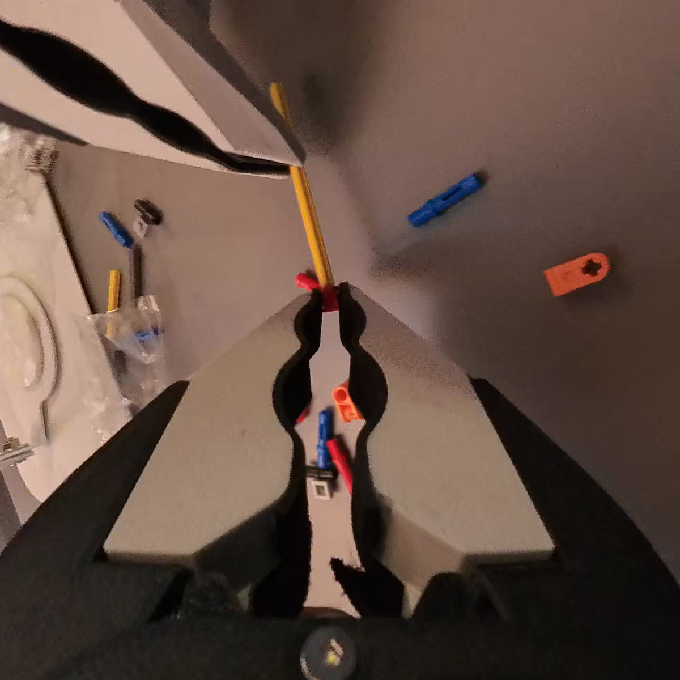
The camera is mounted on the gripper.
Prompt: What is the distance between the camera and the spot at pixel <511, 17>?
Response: 127 mm.

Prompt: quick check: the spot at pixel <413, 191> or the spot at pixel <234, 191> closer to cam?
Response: The spot at pixel <413, 191>.

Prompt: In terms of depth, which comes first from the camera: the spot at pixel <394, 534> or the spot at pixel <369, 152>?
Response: The spot at pixel <394, 534>.

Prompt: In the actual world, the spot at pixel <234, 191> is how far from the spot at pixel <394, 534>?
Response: 161 mm.

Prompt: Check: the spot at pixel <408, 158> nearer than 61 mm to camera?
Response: No.

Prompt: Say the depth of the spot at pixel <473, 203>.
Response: 142 mm.

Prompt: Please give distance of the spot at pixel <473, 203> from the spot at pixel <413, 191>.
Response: 20 mm.

